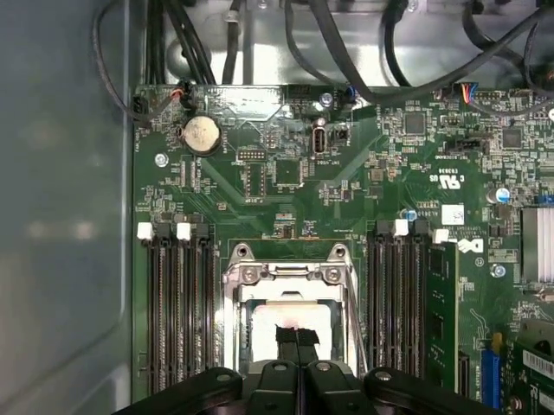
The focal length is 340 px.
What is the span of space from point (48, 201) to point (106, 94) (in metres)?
0.071

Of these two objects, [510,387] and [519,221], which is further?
[519,221]

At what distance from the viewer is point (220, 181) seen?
0.200 metres

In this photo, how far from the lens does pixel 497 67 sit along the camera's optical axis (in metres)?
0.216

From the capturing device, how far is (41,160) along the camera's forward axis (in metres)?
0.123

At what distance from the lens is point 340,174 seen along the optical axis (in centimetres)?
20.1

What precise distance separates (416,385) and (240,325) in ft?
0.367

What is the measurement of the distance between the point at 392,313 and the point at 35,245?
17.8 cm

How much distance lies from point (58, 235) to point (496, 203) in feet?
0.745

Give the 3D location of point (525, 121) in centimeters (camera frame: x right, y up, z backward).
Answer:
(15.0, 5.5, -20.4)

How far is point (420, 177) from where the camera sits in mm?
202

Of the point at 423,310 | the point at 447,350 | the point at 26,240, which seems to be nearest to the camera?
the point at 26,240

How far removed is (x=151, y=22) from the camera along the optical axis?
214 millimetres

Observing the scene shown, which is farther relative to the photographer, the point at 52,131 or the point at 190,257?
the point at 190,257

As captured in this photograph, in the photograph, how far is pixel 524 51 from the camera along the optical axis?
0.654ft

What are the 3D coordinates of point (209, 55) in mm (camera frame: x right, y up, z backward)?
(-42, 100, -217)

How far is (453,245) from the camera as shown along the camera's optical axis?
170 mm

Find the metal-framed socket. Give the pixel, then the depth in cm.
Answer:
(235, 295), 19.6 cm
